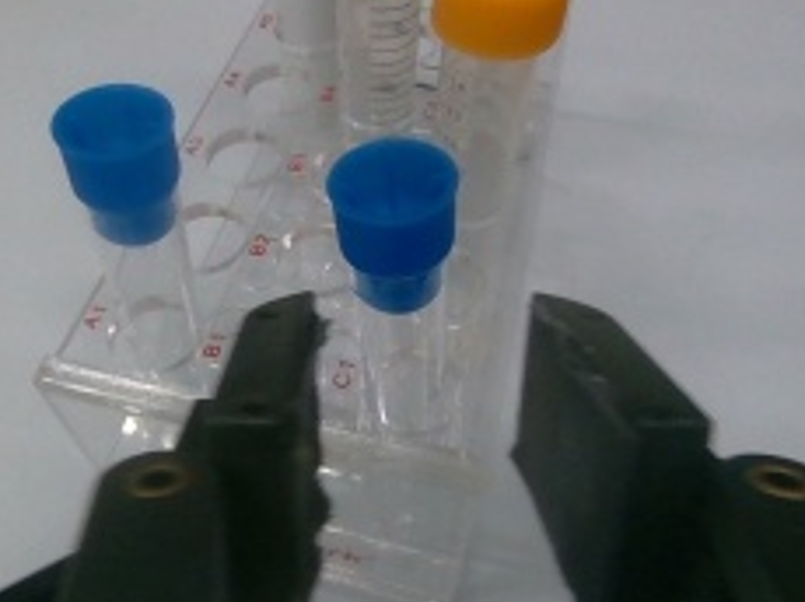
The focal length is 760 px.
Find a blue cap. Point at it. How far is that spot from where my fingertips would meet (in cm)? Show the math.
Where the fingertips would meet: pixel (405, 362), depth ~ 11.2 cm
Blue cap: pixel (117, 117), depth ~ 10.4 cm
Forward = object depth - fingertip depth = 10.4 - 11.2 = -0.8 cm
Right of the fingertips ~ -4.0 cm
Down from the fingertips ~ -3.4 cm
Total distance = sqrt(forward**2 + right**2 + down**2) = sqrt((-0.8)**2 + (-4.0)**2 + (-3.4)**2) = 5.3 cm
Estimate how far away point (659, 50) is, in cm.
29.5
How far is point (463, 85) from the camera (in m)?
0.127
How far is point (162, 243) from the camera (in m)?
0.117
